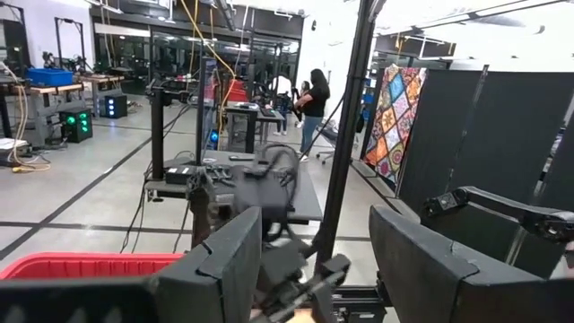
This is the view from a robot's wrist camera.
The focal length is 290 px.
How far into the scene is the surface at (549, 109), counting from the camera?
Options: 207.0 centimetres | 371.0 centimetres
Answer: 207.0 centimetres
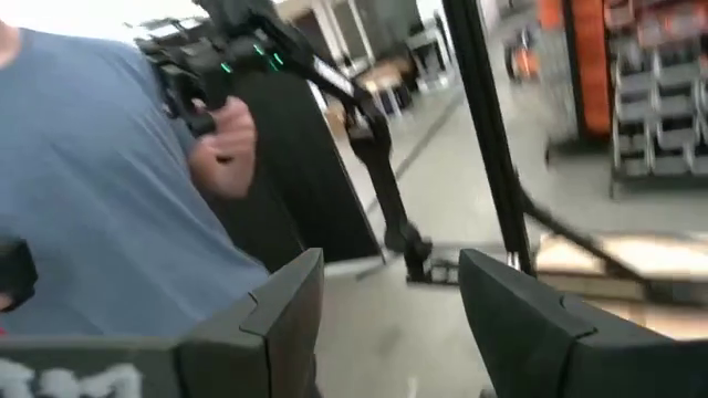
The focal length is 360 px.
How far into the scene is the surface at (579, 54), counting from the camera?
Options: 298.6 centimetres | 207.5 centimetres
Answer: 207.5 centimetres
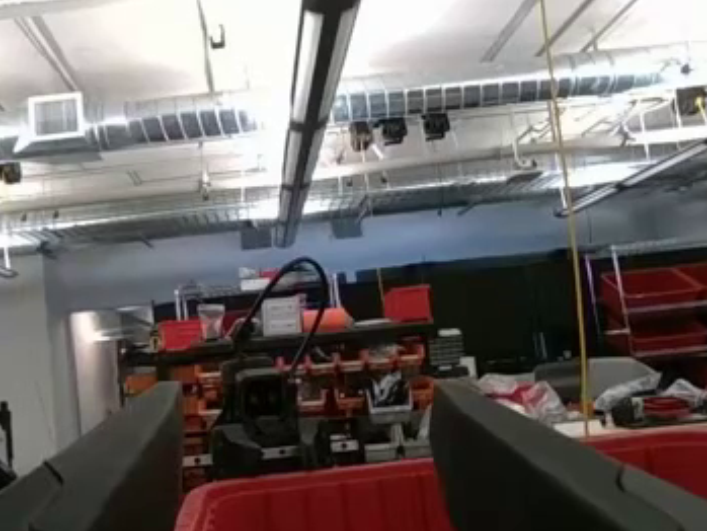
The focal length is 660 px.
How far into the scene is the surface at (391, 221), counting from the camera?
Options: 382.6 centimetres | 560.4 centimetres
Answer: 560.4 centimetres
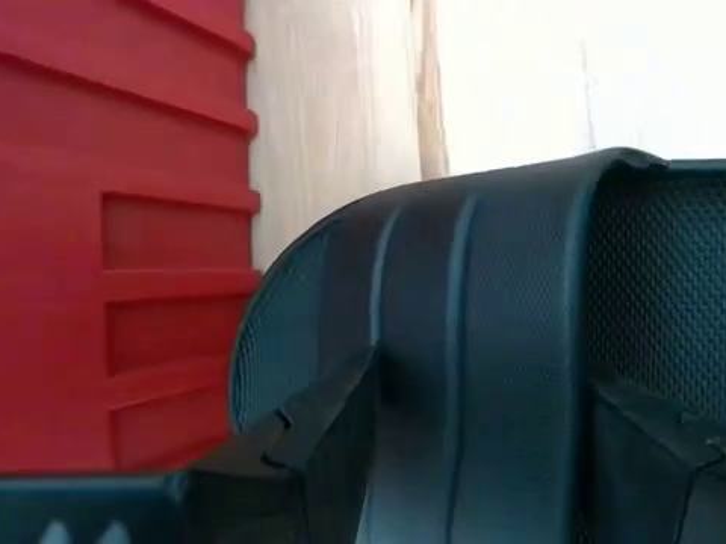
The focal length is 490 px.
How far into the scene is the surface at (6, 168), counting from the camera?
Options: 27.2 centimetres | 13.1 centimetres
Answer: 13.1 centimetres
